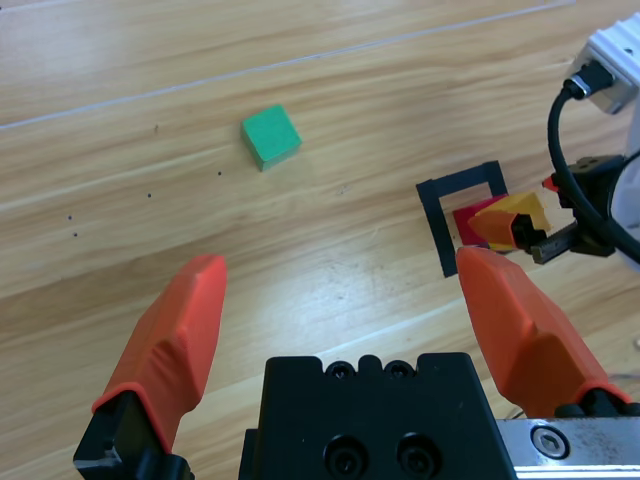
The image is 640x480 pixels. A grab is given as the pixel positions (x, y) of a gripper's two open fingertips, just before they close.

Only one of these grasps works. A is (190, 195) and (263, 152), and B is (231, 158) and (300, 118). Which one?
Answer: B

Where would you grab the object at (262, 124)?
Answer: [[240, 157], [297, 128]]

